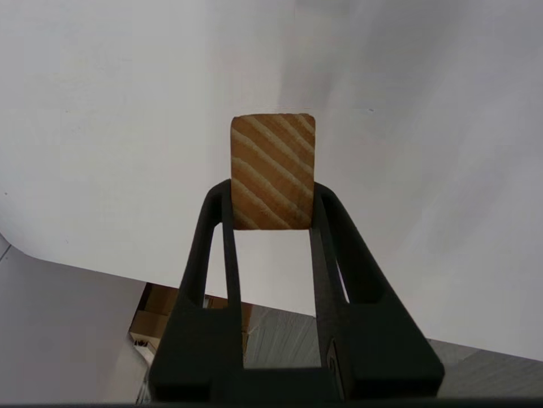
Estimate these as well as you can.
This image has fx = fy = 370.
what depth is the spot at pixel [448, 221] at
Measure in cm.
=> 23.9 cm
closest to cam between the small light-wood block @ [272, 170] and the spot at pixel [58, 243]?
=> the small light-wood block @ [272, 170]
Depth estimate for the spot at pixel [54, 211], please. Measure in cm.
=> 30.6 cm
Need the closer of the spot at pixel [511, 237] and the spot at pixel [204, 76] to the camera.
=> the spot at pixel [204, 76]
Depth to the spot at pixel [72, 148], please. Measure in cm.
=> 24.3 cm
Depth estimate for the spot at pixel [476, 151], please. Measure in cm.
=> 19.6 cm
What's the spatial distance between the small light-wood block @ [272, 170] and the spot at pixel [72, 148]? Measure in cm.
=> 19.5 cm
